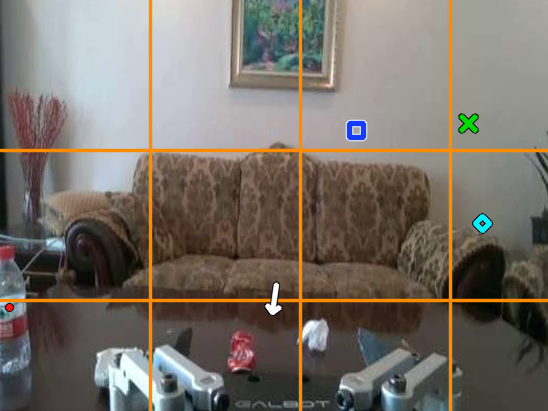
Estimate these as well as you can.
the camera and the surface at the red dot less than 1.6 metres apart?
Yes.
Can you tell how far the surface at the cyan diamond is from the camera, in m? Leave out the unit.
2.65
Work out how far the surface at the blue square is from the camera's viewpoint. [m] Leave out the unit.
2.65
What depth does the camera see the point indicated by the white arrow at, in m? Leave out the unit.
1.15
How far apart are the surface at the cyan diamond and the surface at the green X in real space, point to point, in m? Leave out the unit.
0.58
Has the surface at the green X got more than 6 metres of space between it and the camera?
No.
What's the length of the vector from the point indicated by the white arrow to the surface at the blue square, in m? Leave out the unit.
1.77
